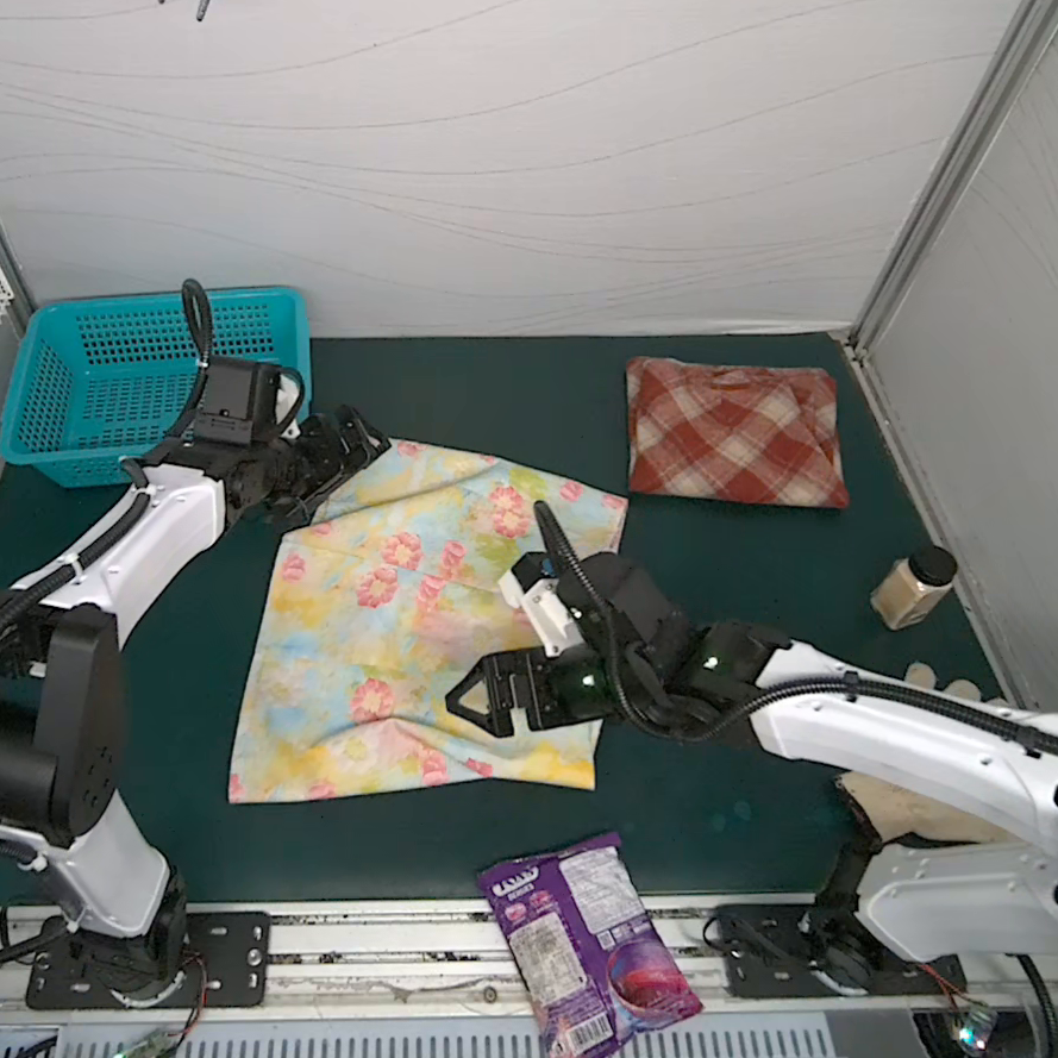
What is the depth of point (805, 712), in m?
0.55
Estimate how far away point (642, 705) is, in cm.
63.5
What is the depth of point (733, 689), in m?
0.58
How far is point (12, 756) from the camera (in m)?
0.46
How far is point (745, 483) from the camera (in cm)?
105.7
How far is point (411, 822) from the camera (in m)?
0.83
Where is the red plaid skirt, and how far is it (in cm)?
(739, 431), 110.7 cm
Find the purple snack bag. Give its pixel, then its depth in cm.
(595, 964), 72.5 cm
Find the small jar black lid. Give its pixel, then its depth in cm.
(918, 583), 90.1 cm
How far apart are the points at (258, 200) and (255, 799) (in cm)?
68.6
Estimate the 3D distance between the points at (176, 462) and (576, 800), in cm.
50.3
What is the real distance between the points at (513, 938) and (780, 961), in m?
0.23
